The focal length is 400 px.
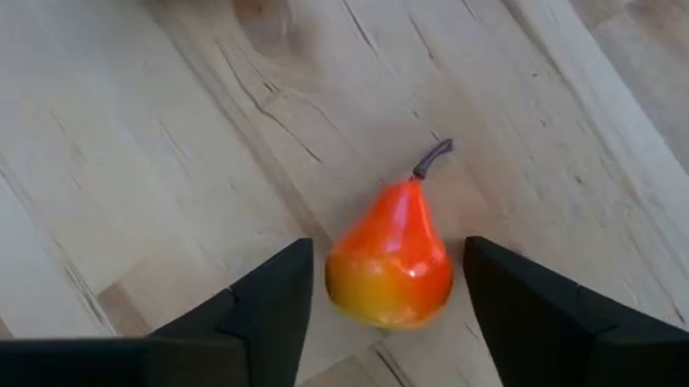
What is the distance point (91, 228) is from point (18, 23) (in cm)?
7.4

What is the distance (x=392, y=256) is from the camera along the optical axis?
94mm

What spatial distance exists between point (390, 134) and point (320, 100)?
0.075ft

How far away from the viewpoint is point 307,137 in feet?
0.388

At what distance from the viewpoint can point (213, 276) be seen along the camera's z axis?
0.437ft

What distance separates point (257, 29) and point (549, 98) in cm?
8.4

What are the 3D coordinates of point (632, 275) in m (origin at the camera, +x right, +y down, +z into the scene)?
(0.076, 0.022, 0.102)

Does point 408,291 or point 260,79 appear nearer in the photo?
point 408,291

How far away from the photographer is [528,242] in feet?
0.352

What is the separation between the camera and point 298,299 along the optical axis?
0.285ft

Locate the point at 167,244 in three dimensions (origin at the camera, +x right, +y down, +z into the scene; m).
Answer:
(-0.059, 0.017, 0.136)

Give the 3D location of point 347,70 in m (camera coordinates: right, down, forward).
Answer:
(0.001, -0.035, 0.112)

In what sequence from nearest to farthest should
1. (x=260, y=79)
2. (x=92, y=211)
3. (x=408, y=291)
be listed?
(x=408, y=291)
(x=260, y=79)
(x=92, y=211)

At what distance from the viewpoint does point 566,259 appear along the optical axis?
0.346 ft

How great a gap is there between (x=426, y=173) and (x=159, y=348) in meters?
0.086

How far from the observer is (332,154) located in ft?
0.384

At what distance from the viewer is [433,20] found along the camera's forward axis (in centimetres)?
10.5

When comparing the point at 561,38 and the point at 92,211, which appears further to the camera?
the point at 92,211

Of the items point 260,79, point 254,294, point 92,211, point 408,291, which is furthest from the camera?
point 92,211

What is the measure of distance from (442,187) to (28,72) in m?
0.146

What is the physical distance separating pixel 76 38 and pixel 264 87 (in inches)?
2.74

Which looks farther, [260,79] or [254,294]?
[260,79]

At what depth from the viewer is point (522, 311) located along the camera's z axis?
76 mm
